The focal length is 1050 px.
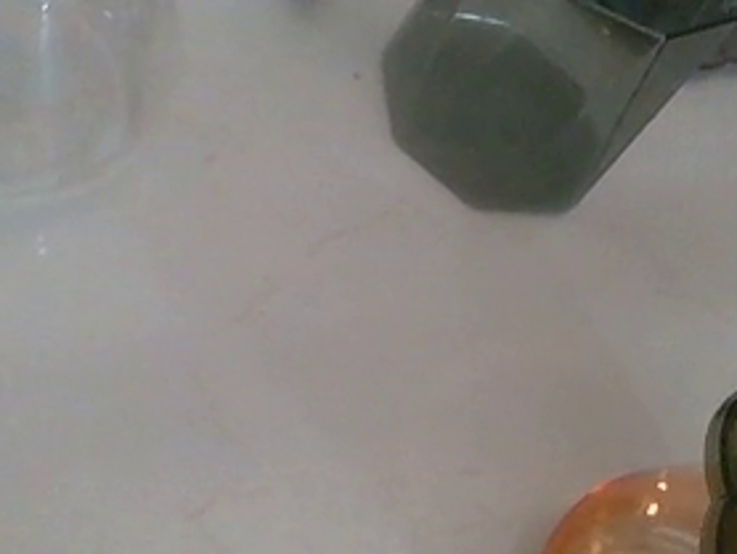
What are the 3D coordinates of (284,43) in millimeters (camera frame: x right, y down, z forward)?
(-30, -82, 374)

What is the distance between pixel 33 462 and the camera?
27.5 cm

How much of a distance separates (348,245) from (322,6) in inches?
3.97

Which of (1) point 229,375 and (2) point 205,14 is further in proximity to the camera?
(2) point 205,14

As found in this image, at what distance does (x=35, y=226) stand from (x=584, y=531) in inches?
7.35

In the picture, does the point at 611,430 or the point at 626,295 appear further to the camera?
the point at 626,295

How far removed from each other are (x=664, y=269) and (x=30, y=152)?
8.82 inches

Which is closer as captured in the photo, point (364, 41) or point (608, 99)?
point (608, 99)

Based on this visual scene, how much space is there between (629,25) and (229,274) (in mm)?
138

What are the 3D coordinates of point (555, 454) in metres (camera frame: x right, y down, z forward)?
(0.060, 0.057, 0.331)

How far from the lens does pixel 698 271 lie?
390 mm

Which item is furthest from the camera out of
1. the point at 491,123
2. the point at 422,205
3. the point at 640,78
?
the point at 422,205

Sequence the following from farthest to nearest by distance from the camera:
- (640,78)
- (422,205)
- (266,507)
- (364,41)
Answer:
(364,41)
(422,205)
(640,78)
(266,507)

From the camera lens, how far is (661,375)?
361 mm

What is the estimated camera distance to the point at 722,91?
444 mm

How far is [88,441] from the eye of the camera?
28.3 cm

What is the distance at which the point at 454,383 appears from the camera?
13.03 inches

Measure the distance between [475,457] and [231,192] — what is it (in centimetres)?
11.4

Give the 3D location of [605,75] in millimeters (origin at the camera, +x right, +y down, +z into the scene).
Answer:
(70, -59, 312)

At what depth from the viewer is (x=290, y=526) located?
0.953 feet

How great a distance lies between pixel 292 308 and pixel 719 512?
5.71 inches

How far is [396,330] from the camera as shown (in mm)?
333

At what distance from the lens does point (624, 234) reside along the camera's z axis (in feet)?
1.265
